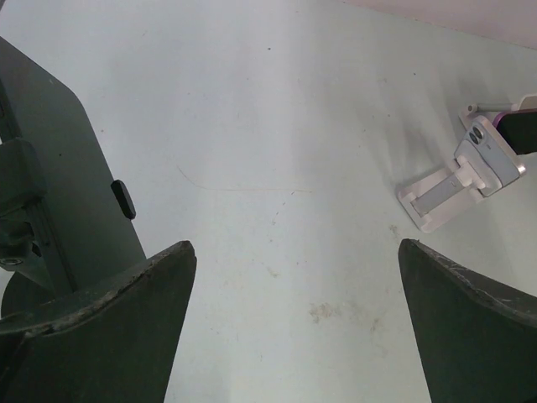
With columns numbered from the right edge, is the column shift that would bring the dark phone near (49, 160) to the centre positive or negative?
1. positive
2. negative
2
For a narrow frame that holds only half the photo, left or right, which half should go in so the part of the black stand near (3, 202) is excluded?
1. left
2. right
2
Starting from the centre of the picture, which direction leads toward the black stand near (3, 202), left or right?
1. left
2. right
1
